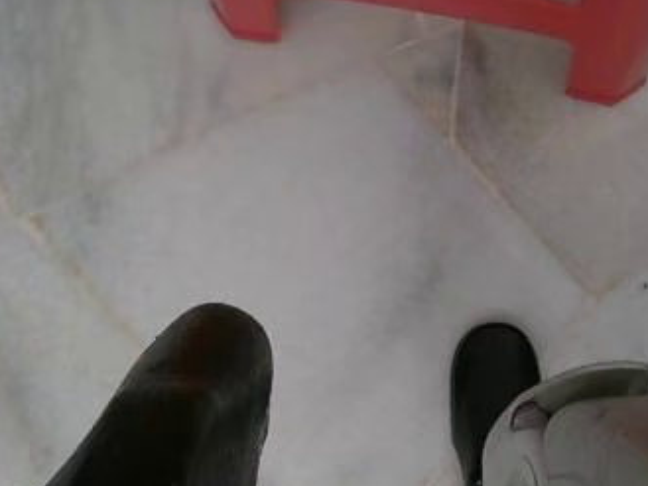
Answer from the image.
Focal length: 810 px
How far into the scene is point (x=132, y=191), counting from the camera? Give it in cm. 65.1
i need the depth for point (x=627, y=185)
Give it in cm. 60.2
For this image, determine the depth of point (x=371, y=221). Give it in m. 0.625
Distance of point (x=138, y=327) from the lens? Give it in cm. 64.4
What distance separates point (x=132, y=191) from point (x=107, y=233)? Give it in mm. 38
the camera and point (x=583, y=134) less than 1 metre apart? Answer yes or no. Yes.
